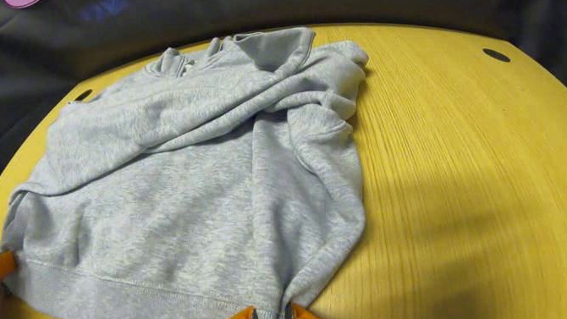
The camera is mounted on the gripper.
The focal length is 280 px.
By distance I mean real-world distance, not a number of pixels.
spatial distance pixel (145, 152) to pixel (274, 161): 145 mm
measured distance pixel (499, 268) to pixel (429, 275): 59 mm
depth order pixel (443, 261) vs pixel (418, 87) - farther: Pixel (418, 87)
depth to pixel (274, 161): 208 mm
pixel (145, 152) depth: 258 mm
